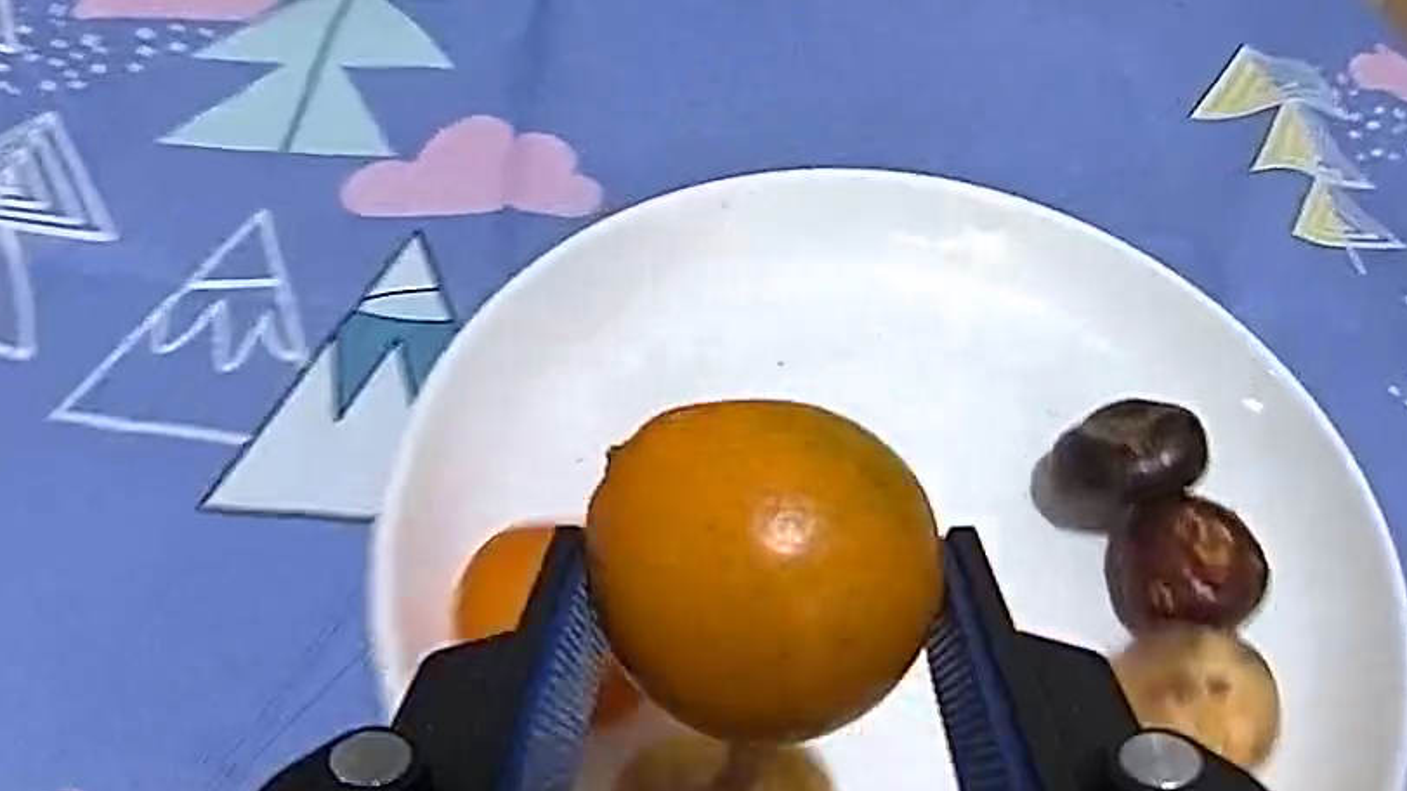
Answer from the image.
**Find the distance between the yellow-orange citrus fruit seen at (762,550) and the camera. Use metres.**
0.100

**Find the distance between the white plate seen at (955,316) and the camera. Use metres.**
0.319

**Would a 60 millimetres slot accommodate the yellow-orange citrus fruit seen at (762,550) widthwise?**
yes

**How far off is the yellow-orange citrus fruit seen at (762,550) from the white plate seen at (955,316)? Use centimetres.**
22.7

